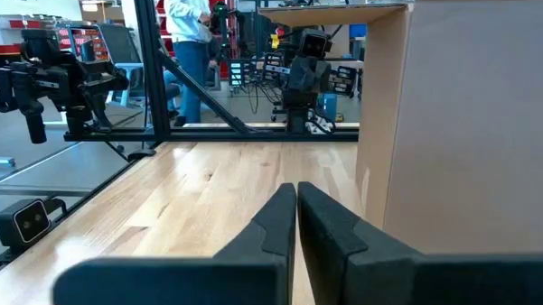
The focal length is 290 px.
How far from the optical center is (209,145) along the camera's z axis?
742 millimetres

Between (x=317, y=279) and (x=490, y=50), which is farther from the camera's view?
(x=490, y=50)

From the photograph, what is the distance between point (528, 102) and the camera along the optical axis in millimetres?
248

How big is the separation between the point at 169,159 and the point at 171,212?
236 millimetres

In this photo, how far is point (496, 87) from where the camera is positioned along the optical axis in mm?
249

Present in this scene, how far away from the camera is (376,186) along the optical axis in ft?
1.169

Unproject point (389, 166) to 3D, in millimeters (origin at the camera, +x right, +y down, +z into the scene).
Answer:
(119, 14, 296)

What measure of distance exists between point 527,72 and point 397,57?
102mm

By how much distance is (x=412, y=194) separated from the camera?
0.294m

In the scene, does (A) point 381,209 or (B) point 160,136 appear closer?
(A) point 381,209

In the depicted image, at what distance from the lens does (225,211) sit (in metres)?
0.455

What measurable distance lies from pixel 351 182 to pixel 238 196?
0.659ft

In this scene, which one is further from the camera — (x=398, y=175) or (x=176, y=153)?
(x=176, y=153)

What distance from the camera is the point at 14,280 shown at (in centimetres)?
32.6

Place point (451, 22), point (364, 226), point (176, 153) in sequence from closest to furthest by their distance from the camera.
point (364, 226) < point (451, 22) < point (176, 153)

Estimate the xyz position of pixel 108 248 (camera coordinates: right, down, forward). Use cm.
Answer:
(-21.0, 12.4, 37.4)

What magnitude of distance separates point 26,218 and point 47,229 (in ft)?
0.134

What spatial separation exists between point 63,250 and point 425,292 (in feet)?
1.489

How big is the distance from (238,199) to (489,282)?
0.463 meters

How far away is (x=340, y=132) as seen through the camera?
0.784m

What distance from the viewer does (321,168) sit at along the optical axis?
1.942 ft

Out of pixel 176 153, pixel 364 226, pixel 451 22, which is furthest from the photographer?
pixel 176 153

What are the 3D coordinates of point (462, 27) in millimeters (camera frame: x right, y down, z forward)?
(157, -103, 239)
